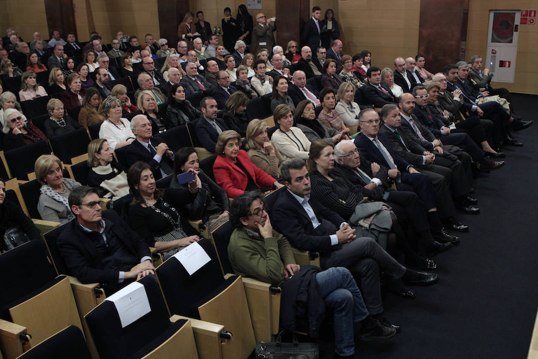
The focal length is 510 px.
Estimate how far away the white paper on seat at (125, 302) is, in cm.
245.5
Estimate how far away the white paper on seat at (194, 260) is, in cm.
281.4
